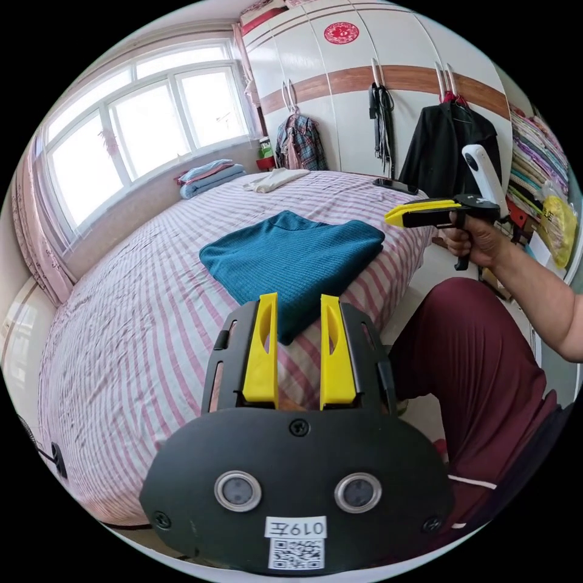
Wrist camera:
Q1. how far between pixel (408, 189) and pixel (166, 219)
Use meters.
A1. 1.669 meters.

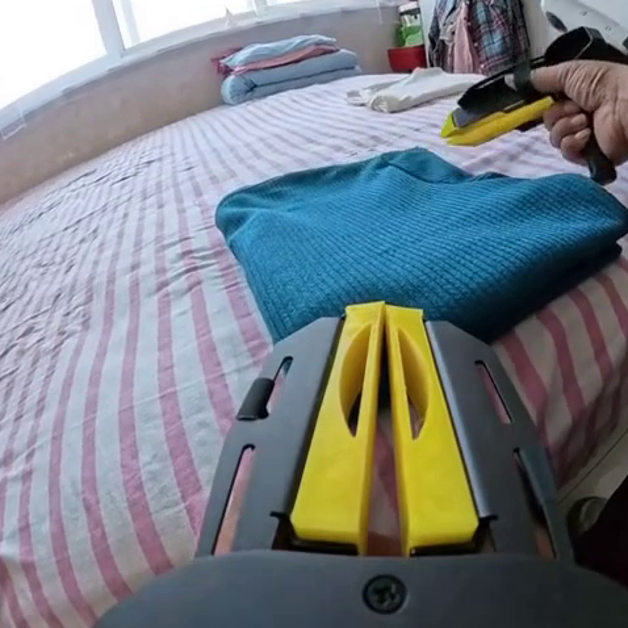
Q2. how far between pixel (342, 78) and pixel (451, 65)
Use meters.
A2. 0.614 meters.

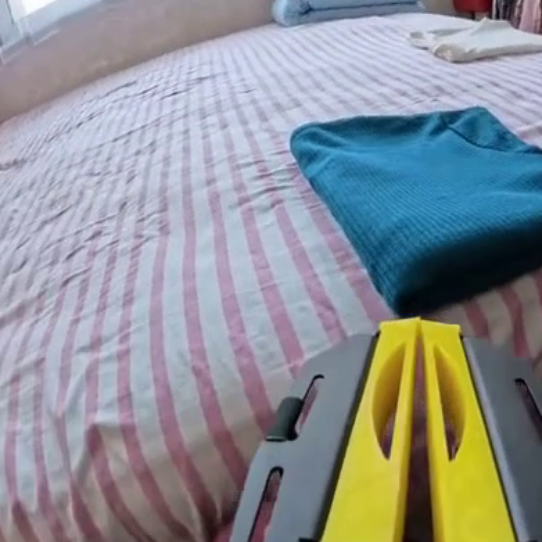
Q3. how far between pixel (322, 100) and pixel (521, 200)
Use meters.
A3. 0.585 meters.

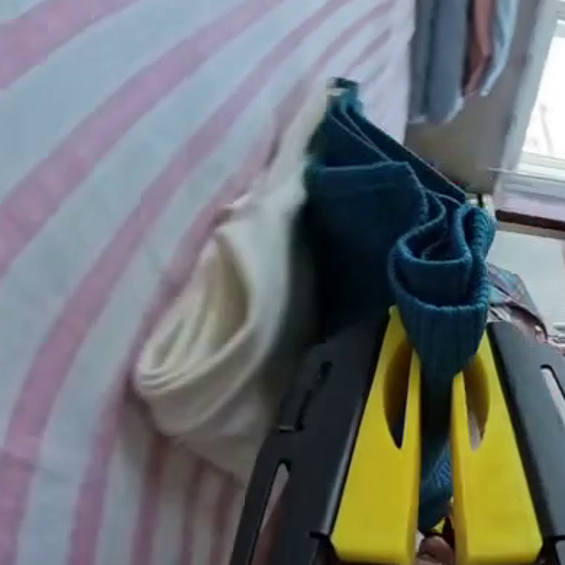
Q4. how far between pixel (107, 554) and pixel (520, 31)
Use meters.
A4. 1.797 meters.

